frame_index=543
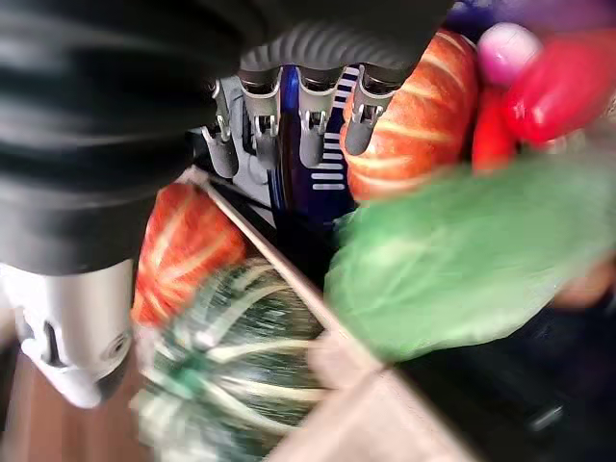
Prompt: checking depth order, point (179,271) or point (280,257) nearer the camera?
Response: point (280,257)

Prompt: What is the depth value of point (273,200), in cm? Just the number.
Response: 48.8

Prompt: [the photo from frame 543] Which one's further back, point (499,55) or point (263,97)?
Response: point (499,55)

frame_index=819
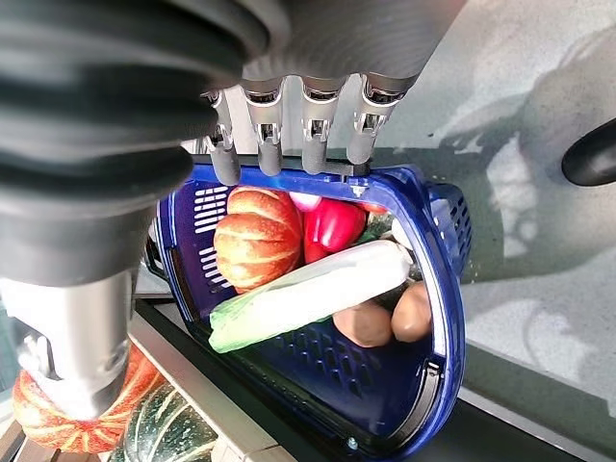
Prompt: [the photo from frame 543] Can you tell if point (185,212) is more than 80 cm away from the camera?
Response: No

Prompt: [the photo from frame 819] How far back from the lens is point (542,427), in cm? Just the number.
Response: 53.2

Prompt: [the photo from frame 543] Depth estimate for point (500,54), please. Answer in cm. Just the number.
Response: 32.1

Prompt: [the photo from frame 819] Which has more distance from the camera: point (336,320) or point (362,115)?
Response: point (336,320)

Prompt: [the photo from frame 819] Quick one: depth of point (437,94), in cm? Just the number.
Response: 56.2

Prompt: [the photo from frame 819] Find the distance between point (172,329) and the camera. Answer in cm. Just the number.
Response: 56.5

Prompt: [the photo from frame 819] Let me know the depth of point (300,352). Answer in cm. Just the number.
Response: 49.8

